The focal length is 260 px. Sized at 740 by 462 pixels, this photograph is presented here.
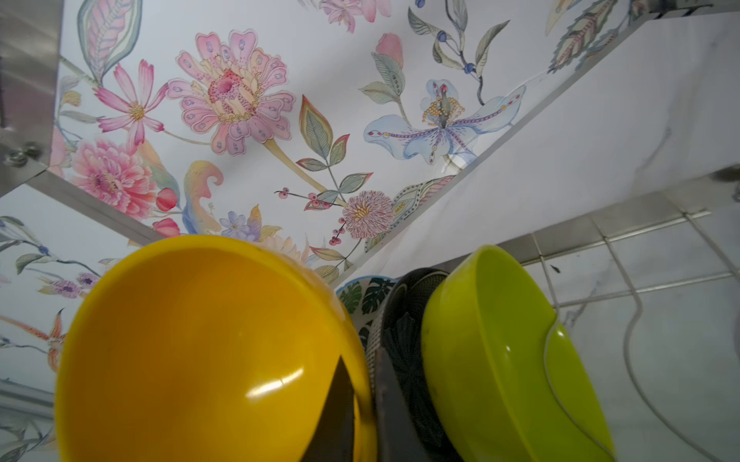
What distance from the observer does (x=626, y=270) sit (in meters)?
0.189

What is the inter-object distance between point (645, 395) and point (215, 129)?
0.471 meters

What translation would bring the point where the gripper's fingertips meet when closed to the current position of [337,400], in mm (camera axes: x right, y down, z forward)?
(-5, -5, -26)

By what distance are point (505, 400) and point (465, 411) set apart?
0.021 metres

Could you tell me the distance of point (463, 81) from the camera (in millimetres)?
371

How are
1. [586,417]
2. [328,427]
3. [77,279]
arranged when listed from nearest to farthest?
[328,427]
[586,417]
[77,279]

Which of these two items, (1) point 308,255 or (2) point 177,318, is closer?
(2) point 177,318

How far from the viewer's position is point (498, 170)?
1.092ft

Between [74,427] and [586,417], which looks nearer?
[74,427]

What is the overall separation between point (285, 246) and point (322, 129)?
0.202 m

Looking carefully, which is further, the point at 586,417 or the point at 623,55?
the point at 623,55

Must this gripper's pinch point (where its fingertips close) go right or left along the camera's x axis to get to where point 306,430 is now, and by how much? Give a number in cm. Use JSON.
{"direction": "left", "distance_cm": 2.3}

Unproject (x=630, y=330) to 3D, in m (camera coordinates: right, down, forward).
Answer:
(0.178, 0.069, 0.170)

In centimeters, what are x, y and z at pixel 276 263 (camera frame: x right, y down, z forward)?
(-2.5, 1.2, 7.7)

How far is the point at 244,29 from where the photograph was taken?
31.0 cm

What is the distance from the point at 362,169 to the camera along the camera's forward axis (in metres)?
0.414

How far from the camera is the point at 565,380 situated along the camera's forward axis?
0.149 meters

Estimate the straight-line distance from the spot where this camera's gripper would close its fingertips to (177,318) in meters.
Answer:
0.080

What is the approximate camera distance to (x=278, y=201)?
1.381ft

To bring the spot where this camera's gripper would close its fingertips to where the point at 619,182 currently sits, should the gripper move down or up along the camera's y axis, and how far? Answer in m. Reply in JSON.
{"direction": "up", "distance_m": 0.080}

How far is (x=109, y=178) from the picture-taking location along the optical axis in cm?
36.8

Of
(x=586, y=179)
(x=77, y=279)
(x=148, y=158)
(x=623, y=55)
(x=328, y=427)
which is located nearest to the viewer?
(x=328, y=427)

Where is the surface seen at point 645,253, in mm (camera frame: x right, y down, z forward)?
(206, 23, 186)

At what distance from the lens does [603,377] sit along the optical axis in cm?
16.6

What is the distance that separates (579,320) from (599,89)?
0.262 metres

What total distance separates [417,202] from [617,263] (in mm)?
272

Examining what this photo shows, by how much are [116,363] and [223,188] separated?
0.337 metres
